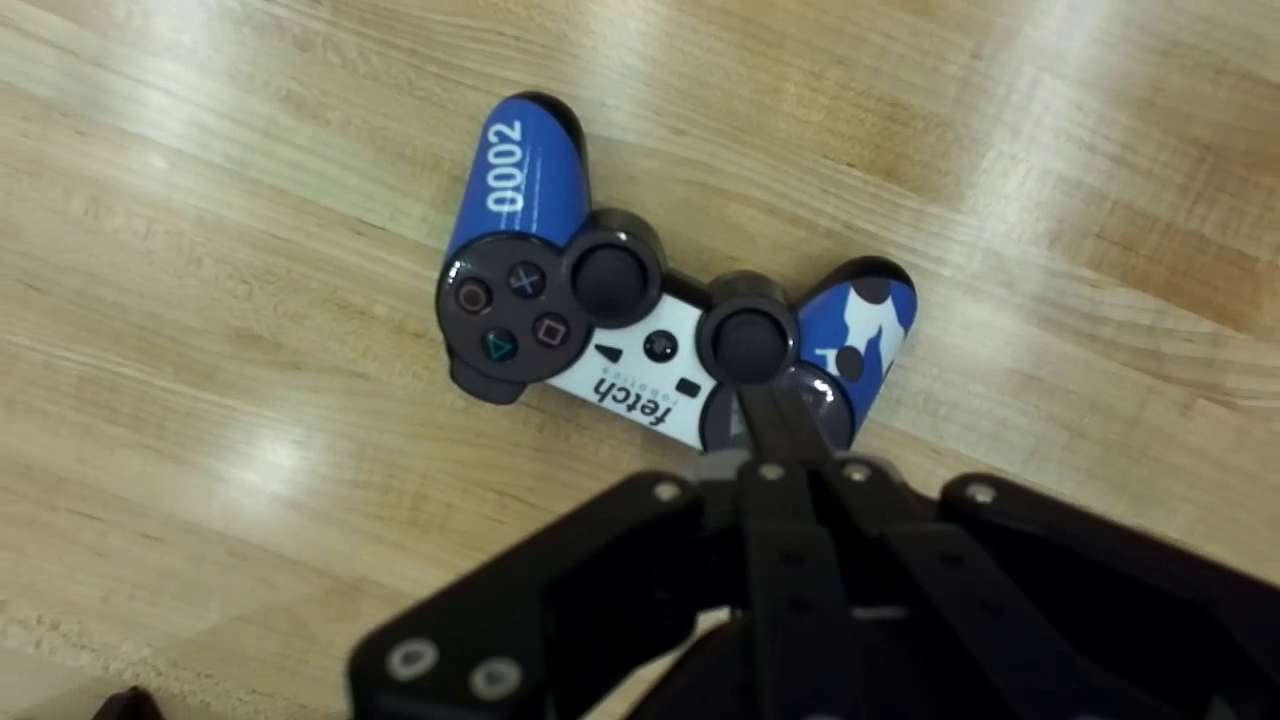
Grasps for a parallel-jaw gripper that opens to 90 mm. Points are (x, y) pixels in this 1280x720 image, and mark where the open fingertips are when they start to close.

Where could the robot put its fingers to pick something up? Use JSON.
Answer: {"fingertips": [[605, 426], [702, 226]]}

